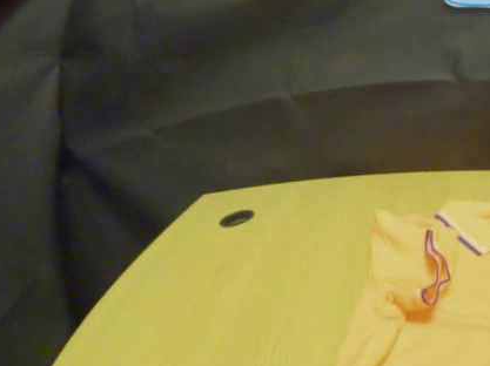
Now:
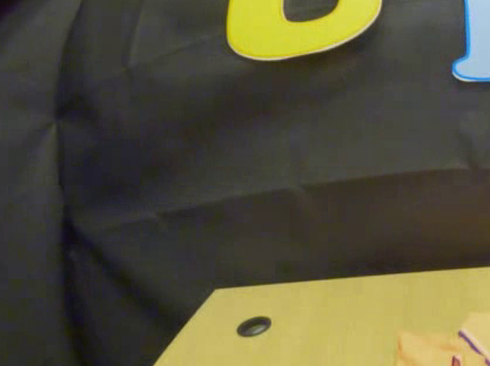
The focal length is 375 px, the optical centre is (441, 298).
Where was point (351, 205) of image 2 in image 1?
[339, 115]
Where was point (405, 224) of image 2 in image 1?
[391, 133]
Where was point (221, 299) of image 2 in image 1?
[207, 201]
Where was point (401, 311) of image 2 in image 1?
[381, 205]
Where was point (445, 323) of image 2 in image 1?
[424, 213]
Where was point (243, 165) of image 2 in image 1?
[237, 80]
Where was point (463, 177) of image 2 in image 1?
[450, 90]
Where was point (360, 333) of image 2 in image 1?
[339, 222]
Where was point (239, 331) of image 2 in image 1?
[221, 223]
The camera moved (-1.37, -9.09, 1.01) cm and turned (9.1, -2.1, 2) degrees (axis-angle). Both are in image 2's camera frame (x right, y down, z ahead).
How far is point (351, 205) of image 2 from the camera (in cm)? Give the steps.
In image 1: (339, 115)
Lens distortion: too large to triangulate
Estimated depth: about 68.1 cm
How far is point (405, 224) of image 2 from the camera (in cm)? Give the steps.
In image 1: (391, 133)
Lens distortion: too large to triangulate
Estimated depth: about 70.6 cm
